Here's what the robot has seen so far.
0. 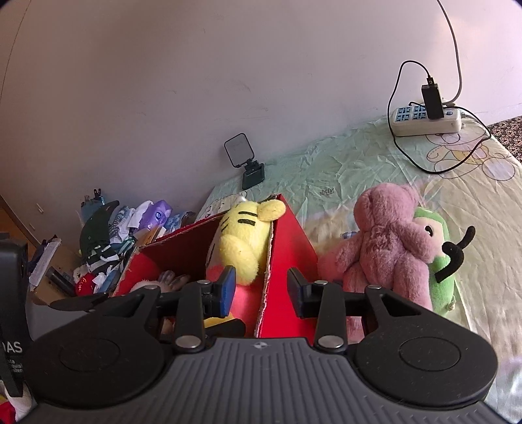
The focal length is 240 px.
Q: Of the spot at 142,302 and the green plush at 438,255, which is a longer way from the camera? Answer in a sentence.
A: The green plush at 438,255 is further.
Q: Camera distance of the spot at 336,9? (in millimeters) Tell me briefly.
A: 404 millimeters or so.
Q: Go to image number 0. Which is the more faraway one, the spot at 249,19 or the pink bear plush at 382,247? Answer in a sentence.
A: The spot at 249,19 is further away.
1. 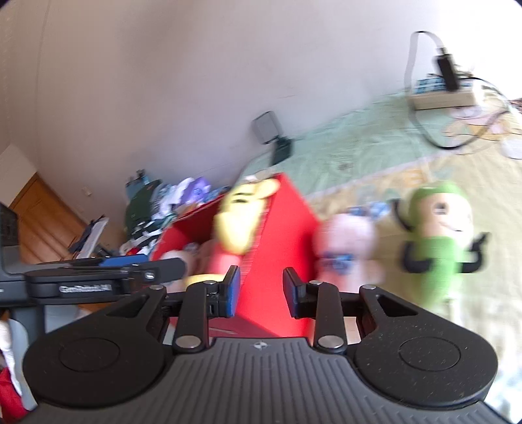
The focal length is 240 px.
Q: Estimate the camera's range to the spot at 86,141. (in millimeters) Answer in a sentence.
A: The depth is 1076 millimeters.
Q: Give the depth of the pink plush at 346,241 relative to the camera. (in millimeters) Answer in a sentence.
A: That's 262 millimeters.
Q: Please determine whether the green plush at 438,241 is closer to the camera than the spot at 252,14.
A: Yes
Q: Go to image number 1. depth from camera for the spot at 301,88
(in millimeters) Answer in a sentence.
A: It's roughly 600 millimeters from the lens.
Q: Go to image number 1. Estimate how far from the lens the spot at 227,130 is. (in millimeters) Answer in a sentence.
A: Its depth is about 788 millimeters.
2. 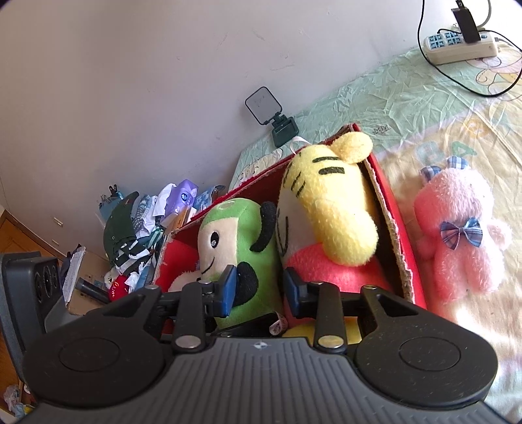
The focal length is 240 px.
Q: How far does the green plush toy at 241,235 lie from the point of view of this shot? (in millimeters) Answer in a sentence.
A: I'd say 189 millimeters.
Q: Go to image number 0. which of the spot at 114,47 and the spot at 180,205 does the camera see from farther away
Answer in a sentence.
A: The spot at 180,205 sits farther back.
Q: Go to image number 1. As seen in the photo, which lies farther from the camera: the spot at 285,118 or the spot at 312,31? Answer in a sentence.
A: The spot at 285,118, it's more distant.
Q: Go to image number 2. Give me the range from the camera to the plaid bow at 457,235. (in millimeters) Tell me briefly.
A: 156 millimeters or so.
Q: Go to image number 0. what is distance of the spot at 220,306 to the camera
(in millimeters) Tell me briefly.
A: Depth: 97 millimeters.
